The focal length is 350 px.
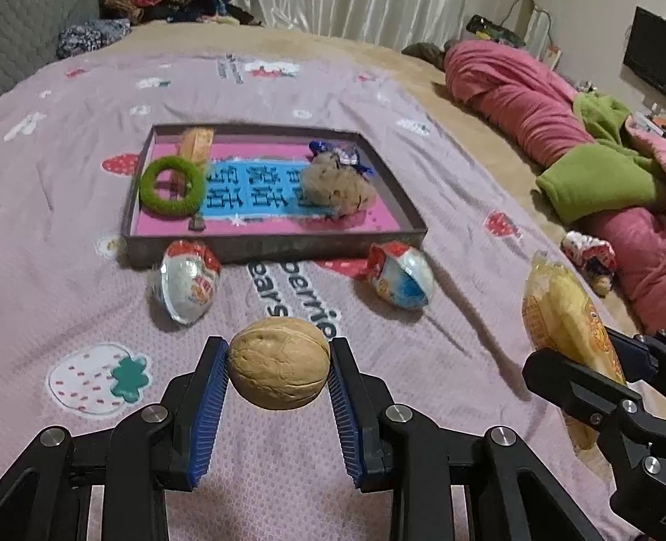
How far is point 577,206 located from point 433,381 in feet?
1.655

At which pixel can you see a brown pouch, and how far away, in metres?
[340, 192], 0.353 metres

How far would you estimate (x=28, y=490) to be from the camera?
4.1cm

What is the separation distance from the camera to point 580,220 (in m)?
0.576

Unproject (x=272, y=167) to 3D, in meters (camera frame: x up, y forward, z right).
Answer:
(0.133, 0.433, -0.076)

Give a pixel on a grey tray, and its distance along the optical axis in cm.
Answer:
(275, 248), 31.9 cm

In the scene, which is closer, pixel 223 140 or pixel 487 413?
pixel 487 413

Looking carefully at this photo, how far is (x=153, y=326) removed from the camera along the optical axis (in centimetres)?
23.9

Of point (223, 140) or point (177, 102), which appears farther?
point (177, 102)

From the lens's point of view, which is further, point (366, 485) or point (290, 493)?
point (290, 493)

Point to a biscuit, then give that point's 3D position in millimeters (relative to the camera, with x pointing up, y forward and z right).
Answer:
(196,144), at (155, 384, -164)

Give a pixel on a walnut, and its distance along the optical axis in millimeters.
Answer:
(279, 364), 101 millimeters

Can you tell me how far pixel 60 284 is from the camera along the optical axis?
232 mm

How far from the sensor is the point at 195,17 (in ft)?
4.410

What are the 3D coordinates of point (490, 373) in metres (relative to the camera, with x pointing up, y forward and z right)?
(-0.090, 0.278, 0.141)

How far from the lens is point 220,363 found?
0.342 ft

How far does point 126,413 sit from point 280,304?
5.97 inches

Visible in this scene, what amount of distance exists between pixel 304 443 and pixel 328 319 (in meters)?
0.108

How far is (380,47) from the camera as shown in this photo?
1466mm

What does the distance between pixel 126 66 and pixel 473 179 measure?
78.2 cm

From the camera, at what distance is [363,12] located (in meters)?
2.193

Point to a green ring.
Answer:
[171,186]
